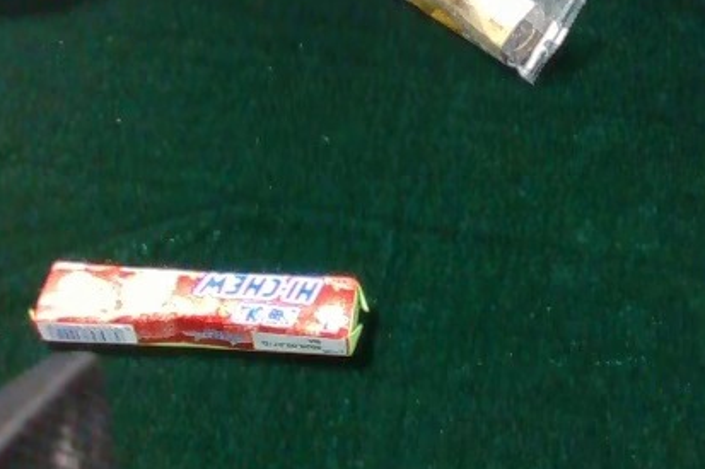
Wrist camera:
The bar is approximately 3.0 cm in width.
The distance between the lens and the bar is 41.8 cm.
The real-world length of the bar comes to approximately 13.0 cm.
